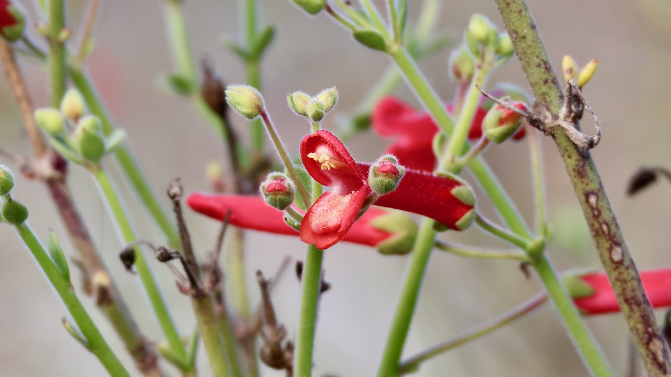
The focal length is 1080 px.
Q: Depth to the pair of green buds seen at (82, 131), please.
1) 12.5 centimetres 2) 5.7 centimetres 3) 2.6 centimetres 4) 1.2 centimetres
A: 1
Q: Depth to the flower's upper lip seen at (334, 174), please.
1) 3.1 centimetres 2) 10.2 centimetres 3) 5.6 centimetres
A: 2
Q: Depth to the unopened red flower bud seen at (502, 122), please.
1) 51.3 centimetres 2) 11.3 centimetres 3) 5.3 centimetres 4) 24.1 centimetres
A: 2
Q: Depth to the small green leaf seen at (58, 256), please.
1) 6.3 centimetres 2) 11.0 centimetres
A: 2
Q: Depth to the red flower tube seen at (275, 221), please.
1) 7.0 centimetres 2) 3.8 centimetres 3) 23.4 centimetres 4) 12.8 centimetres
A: 4
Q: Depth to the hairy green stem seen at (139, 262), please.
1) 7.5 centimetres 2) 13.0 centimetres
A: 2
